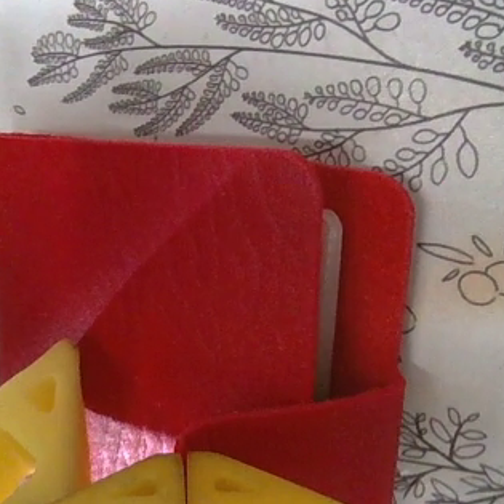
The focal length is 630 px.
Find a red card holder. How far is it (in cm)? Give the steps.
Position in the image: (170, 256)
Endpoints: (183, 451), (201, 145)
Span in the image = √((201 - 183)² + (451 - 145)²) = 307 px
Real span ≈ 4.5 cm
Distance = focal length · real span / span in the image = 630 · 4.5 / 307 = 9.2 cm
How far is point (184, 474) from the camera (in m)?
0.083
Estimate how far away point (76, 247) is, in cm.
11.3
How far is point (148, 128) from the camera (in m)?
0.115
